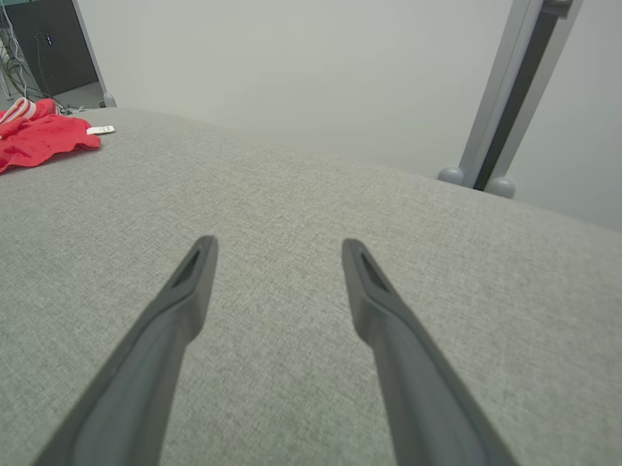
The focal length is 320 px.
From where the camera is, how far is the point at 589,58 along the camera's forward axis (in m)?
0.404

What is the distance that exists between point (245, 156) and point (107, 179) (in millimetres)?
129

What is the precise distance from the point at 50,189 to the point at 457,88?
0.534m

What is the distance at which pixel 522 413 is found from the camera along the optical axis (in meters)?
0.132

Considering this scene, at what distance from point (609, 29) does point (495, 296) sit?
424 millimetres

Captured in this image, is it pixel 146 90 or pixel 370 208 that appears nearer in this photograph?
pixel 370 208

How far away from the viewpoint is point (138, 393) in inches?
2.27

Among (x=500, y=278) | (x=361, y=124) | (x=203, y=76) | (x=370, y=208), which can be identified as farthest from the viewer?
(x=203, y=76)

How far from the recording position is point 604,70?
0.404m

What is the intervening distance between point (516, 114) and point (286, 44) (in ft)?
1.302

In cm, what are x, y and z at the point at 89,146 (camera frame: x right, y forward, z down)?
(-23.3, 31.0, -9.2)

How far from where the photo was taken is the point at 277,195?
0.836 ft

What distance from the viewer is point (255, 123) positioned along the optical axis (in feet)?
2.302

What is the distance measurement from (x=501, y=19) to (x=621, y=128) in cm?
21.1

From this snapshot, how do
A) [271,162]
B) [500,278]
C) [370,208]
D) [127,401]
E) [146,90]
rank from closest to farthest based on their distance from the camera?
[127,401]
[500,278]
[370,208]
[271,162]
[146,90]

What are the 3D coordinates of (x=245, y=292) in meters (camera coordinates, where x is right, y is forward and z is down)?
(-0.036, 0.172, 0.033)

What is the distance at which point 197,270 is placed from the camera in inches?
3.37

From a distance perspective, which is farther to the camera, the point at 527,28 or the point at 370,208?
the point at 527,28

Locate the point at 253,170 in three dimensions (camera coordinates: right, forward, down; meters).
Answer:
(-0.054, 0.290, -0.058)

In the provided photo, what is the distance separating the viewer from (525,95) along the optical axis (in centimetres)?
46.3

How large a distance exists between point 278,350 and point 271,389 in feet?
0.060

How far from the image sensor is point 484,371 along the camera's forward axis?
0.146 metres
